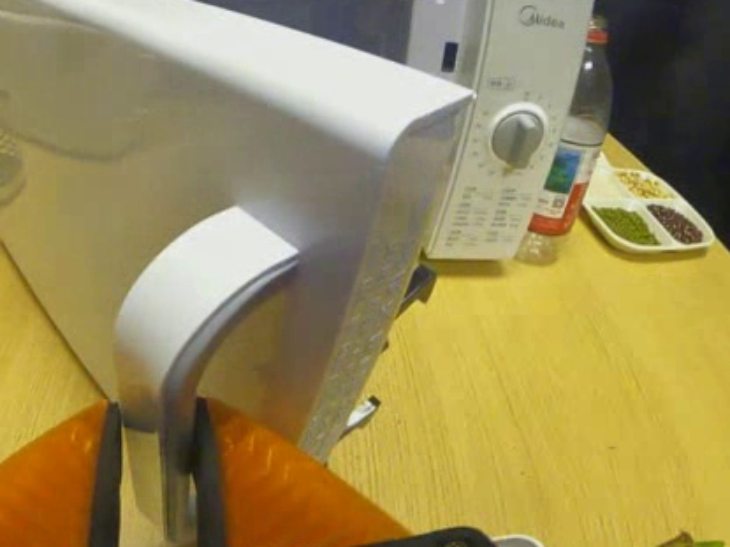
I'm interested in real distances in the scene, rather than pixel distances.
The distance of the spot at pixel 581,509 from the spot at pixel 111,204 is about 12.7 in.
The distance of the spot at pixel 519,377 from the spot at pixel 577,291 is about 4.9 in.
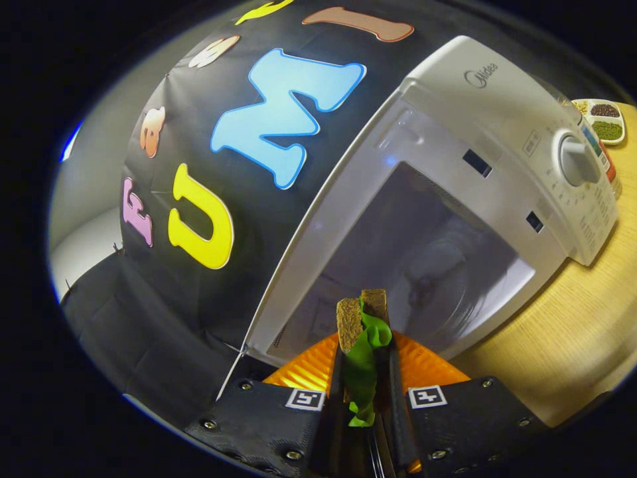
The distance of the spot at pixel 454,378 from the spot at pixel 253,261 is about 23.0 in.
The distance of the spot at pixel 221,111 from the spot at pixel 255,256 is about 18.5 in.
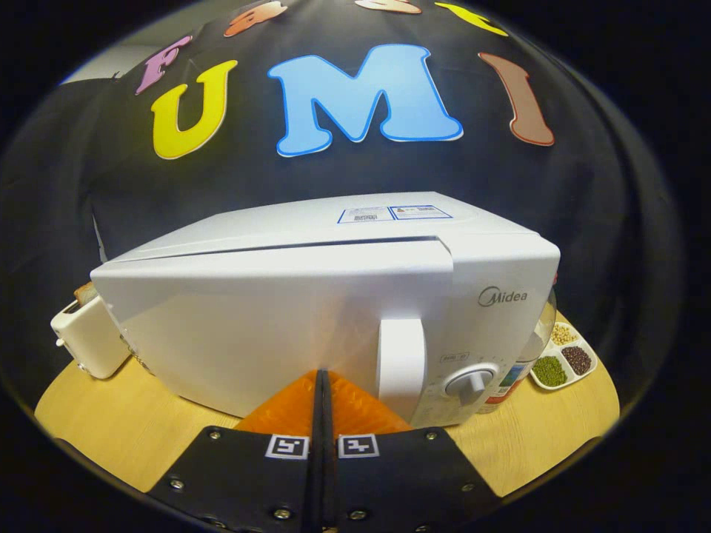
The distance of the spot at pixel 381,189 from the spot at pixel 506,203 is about 10.3 in.
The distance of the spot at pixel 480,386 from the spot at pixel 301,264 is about 5.4 in.
